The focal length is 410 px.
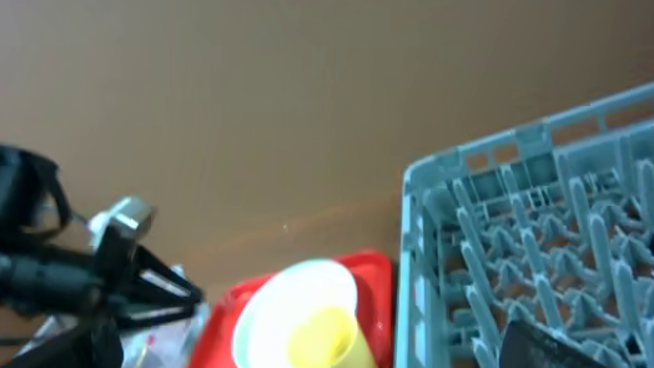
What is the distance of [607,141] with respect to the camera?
456mm

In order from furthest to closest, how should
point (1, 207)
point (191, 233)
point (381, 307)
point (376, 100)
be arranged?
point (191, 233)
point (376, 100)
point (381, 307)
point (1, 207)

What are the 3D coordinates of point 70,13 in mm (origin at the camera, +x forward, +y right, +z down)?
(634, -416, -278)

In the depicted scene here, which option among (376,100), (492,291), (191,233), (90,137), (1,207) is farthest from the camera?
(191,233)

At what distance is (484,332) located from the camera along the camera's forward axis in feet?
1.21

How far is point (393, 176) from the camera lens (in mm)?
688

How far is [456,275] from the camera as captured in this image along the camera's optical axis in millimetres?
454

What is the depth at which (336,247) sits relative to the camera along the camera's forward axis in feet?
2.10

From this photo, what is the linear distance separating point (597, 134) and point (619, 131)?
0.067 feet

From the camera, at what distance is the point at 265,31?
0.60 meters

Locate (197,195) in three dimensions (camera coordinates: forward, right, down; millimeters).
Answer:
(794, -257, 22)

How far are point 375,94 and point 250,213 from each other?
34.5 cm

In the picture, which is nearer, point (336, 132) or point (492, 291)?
point (492, 291)

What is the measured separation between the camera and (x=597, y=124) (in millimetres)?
471

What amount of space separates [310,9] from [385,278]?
0.38 metres

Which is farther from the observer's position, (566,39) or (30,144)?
(30,144)

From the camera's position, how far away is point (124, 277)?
33.4 centimetres

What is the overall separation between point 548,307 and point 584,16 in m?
0.39

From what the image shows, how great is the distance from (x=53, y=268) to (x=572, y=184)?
47.8cm

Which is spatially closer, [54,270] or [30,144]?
[54,270]

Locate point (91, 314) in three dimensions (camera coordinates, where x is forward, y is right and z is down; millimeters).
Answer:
(317, -191, 107)

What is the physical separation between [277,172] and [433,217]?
0.31 meters

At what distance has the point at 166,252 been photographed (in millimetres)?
905
